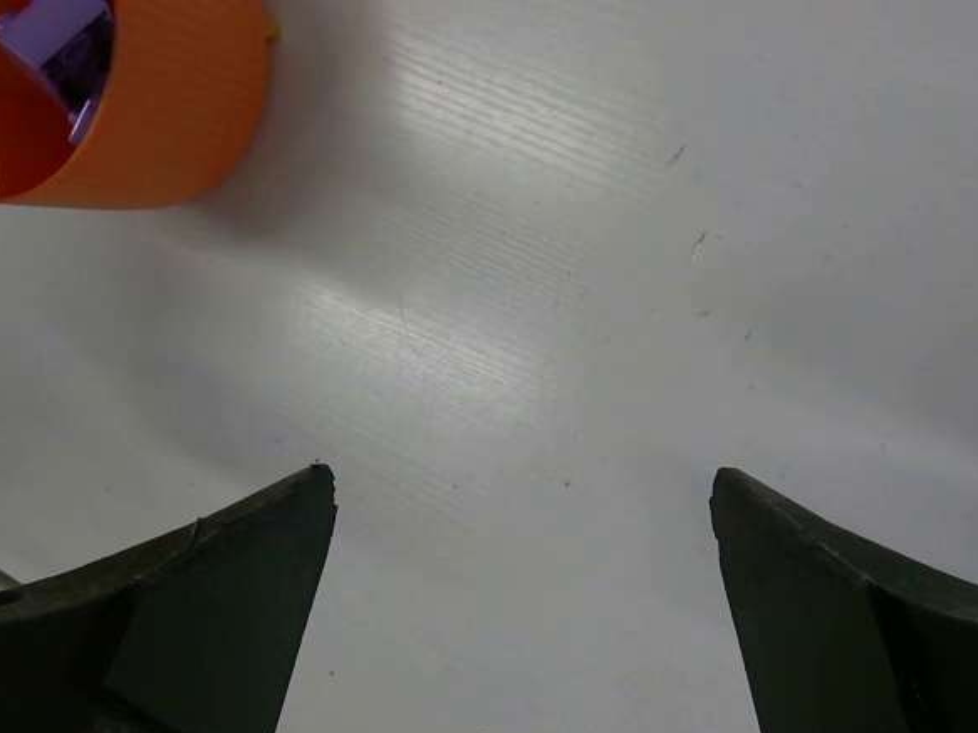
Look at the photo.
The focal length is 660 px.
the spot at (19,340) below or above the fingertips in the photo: Above.
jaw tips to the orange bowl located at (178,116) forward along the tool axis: 17 cm.
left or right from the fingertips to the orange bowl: Left.
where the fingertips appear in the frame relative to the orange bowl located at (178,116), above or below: Below.
